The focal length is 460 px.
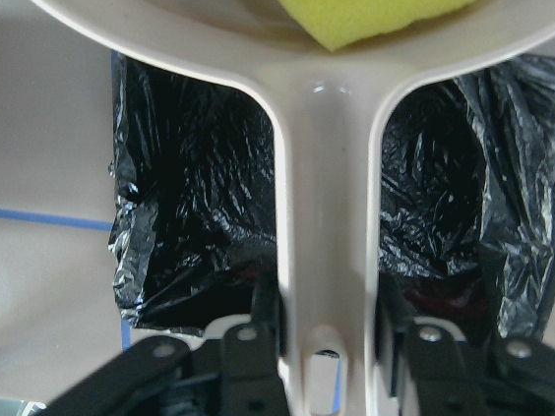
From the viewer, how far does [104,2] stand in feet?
0.436

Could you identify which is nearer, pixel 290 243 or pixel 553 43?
pixel 290 243

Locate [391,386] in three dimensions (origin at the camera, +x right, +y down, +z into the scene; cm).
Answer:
(3.0, 4.7, 12.0)

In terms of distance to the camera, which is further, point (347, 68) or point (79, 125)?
point (79, 125)

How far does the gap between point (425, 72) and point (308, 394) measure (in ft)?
0.346

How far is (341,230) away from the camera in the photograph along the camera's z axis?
0.141m

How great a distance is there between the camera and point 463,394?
0.084m

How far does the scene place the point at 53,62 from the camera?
1.387ft

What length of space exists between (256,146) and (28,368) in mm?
358

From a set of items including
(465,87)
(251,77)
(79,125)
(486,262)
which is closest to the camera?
(251,77)

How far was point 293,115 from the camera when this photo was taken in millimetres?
134

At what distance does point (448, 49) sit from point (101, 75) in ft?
1.198

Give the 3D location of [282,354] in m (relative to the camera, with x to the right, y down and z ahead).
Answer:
(0.002, 0.046, 0.142)

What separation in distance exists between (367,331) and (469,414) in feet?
0.194

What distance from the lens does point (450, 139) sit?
37.6 cm

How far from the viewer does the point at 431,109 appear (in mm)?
372

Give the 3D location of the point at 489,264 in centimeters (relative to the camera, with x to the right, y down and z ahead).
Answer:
(18.5, 4.9, 39.3)

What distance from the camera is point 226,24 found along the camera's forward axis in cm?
15.8

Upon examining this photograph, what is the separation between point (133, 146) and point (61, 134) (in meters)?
0.103

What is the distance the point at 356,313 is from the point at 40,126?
0.406 meters

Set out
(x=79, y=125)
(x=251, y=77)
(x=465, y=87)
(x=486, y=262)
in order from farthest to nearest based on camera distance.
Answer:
(x=79, y=125) → (x=486, y=262) → (x=465, y=87) → (x=251, y=77)

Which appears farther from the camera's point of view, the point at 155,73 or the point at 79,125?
the point at 79,125

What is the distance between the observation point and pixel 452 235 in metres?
0.395
